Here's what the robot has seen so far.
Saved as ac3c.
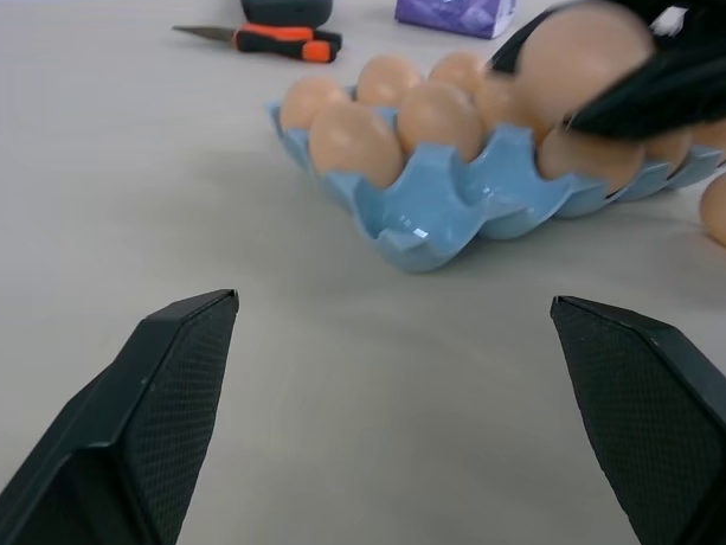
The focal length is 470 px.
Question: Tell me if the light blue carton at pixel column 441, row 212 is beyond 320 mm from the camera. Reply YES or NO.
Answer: NO.

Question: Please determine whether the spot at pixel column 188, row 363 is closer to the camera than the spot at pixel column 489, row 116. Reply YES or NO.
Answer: YES.

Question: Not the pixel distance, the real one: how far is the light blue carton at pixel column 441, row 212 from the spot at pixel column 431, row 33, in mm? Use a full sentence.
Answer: The real-world distance between the light blue carton at pixel column 441, row 212 and the spot at pixel column 431, row 33 is approximately 403 mm.

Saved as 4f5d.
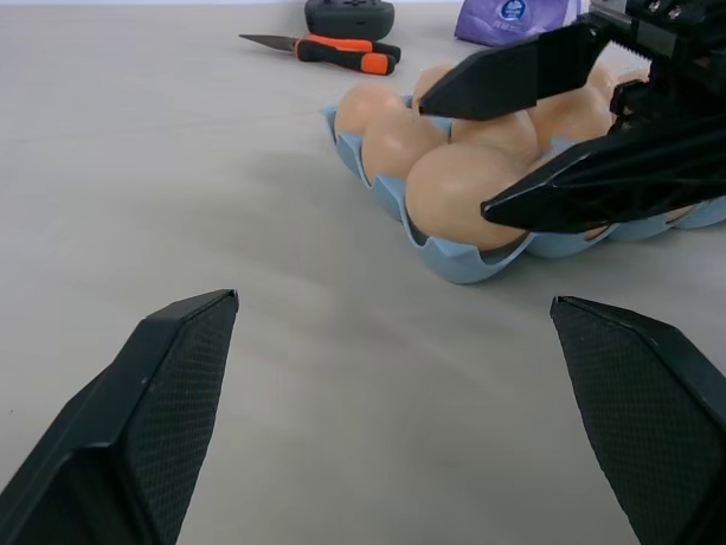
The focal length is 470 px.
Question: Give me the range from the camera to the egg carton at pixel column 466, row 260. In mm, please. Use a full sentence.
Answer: The camera is separated from the egg carton at pixel column 466, row 260 by 163 mm.

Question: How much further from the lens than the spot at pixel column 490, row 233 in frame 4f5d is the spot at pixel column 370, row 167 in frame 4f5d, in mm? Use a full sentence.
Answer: The depth offset of the spot at pixel column 370, row 167 in frame 4f5d relative to the spot at pixel column 490, row 233 in frame 4f5d is 38 mm.

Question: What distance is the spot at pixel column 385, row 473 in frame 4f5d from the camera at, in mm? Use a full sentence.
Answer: Along the camera's viewing axis, the spot at pixel column 385, row 473 in frame 4f5d is 122 mm out.

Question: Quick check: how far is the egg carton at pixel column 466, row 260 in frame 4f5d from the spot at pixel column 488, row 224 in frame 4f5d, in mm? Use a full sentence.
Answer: A straight line from the egg carton at pixel column 466, row 260 in frame 4f5d to the spot at pixel column 488, row 224 in frame 4f5d would be 15 mm long.

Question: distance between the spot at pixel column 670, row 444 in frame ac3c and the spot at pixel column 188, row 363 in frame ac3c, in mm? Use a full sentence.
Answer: Taking depth into account, the spot at pixel column 670, row 444 in frame ac3c and the spot at pixel column 188, row 363 in frame ac3c are 72 mm apart.

